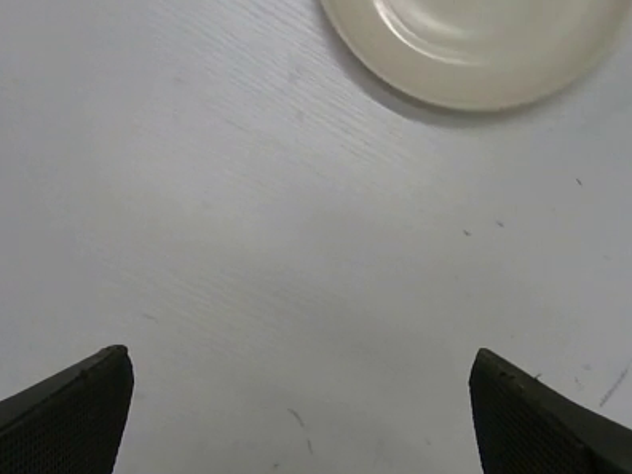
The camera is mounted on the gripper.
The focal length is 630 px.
From the camera, how far is the spot at pixel column 254, row 174?
Answer:
~399 mm.
what's the real distance the spot at pixel column 618, row 268 to the spot at pixel column 254, row 174
Answer:
~243 mm.
Is the spot at pixel column 90, row 289 less than 300 mm out from the lens? Write 1 for yes and 0 for no.
Answer:
0
Would you say the spot at pixel column 395, row 404 sits under 300 mm away from the camera? Write 1 for yes and 0 for no.
Answer:
0
